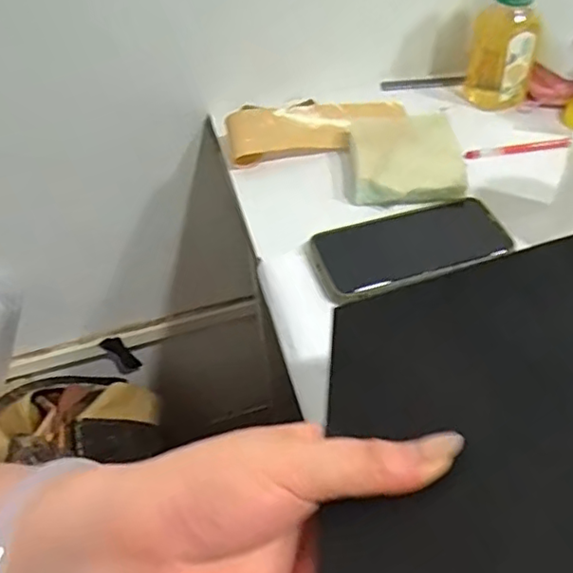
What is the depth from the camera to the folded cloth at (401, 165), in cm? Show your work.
Edges: (350, 158), (464, 159)
True span parallel to the image plane ≈ 11.0 cm
Span in the image = sqrt((464 - 350)^2 + (159 - 158)^2) = 114 px
Focal length ≈ 600 px
Distance from the camera = focal length * true span / span in the image = 600 * 11.0 / 114 = 57.9 cm
